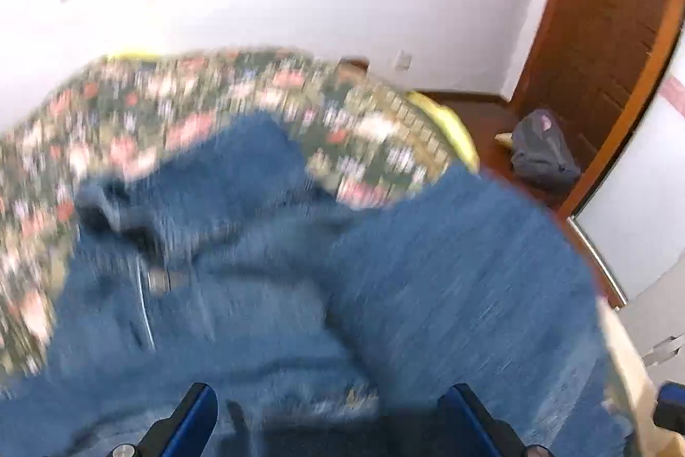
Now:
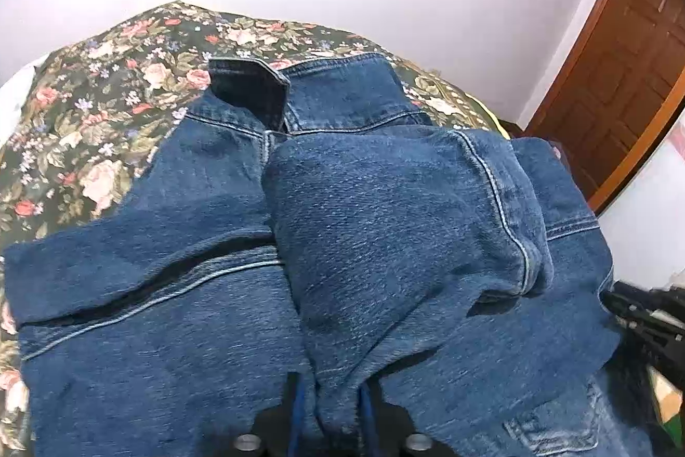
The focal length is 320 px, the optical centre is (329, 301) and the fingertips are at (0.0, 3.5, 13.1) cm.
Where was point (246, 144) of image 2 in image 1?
[125, 282]
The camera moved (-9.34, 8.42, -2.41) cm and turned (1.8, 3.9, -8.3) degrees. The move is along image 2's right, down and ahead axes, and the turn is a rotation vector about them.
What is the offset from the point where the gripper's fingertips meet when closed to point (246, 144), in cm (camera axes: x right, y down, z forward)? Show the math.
In image 1: (125, 282)
Lens distortion: too large to triangulate
Estimated depth ~ 20.5 cm
Right of the camera ~ -6.0 cm
Down from the camera ~ -11.3 cm
Offset = (right, down, depth) - fingertips = (-6.0, -11.3, 20.5) - (0.0, 3.5, 13.1) = (-6.0, -14.8, 7.4) cm
Would closing now pinch that exact spot? no
